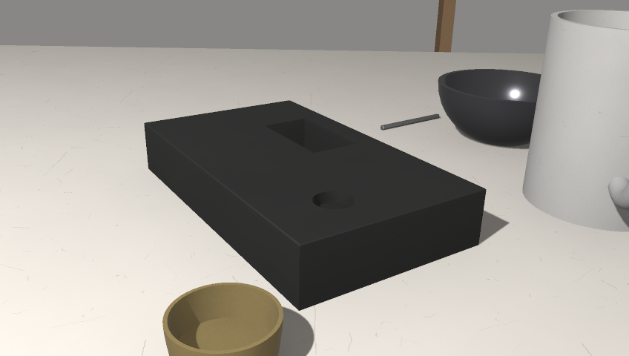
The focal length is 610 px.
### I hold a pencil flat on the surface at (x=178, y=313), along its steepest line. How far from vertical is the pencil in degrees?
5°.

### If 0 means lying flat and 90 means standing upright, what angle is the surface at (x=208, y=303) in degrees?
84°.

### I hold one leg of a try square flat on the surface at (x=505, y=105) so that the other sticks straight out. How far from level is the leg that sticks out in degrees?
6°.

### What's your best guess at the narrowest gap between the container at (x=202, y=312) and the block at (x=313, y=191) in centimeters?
1.7 cm.

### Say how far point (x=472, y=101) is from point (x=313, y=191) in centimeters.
16.3 cm.

